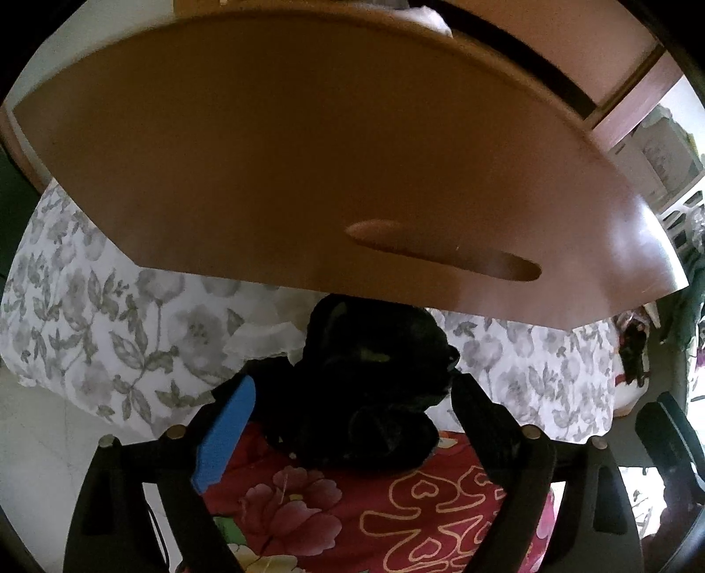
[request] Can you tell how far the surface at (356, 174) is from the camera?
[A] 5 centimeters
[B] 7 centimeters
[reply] B
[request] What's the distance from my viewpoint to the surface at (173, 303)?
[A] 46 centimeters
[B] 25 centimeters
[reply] B
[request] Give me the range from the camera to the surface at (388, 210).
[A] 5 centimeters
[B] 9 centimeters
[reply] B
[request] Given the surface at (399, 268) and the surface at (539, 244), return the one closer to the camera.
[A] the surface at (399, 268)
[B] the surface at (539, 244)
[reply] B
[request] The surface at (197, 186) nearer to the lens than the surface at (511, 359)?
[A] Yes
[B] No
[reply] A
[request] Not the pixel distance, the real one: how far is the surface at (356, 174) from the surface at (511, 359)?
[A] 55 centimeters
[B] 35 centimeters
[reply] B
